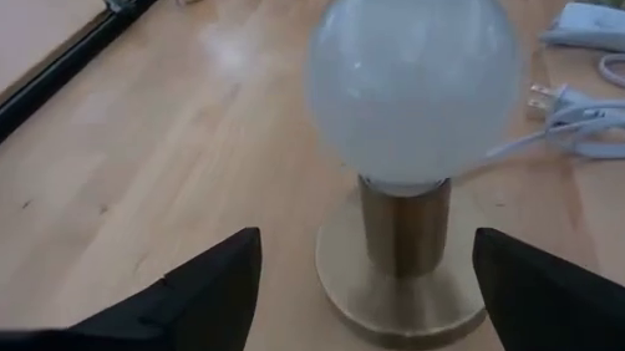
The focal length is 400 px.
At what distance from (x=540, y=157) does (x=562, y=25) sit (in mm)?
129

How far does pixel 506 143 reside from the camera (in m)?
0.266

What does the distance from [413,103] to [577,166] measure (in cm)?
20.0

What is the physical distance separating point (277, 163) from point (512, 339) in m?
0.225

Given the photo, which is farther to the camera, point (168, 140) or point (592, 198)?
point (168, 140)

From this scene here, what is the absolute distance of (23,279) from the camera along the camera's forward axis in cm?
26.4

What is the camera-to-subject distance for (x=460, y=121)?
0.340 ft

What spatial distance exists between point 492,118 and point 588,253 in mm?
149

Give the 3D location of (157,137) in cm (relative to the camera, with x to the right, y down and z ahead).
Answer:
(-13.0, -3.2, 34.4)

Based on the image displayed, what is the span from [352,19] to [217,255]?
0.224ft

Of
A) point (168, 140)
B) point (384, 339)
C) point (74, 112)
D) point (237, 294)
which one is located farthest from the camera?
point (74, 112)

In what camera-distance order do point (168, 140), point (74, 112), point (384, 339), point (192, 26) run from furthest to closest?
point (192, 26) → point (74, 112) → point (168, 140) → point (384, 339)

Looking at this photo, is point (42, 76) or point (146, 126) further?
point (42, 76)

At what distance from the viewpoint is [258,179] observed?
28.8 centimetres

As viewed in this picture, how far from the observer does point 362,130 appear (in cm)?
10.8

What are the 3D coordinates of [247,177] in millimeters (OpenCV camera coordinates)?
(-46, 1, 292)

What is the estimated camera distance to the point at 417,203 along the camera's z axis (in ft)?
0.537

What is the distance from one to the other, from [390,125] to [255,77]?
0.977 feet

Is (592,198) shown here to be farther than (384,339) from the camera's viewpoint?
Yes

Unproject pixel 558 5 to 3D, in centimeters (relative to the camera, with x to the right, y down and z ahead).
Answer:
(24.0, -16.6, 38.0)

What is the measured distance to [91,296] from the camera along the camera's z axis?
9.62 inches

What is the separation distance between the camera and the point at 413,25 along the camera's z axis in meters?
0.100

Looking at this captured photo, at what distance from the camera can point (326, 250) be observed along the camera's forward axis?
0.232 metres
